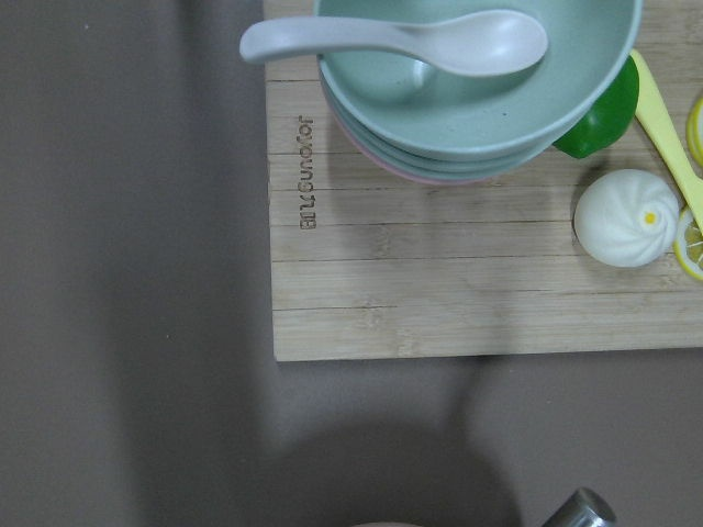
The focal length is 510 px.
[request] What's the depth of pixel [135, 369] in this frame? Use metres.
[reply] 0.328 m
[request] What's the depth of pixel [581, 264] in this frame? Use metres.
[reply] 0.325 m
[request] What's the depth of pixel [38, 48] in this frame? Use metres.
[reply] 0.319 m
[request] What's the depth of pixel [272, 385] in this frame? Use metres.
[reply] 0.331 m
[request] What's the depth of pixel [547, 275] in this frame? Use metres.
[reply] 0.324 m
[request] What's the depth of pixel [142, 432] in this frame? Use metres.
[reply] 0.330 m
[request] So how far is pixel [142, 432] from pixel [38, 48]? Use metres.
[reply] 0.253 m
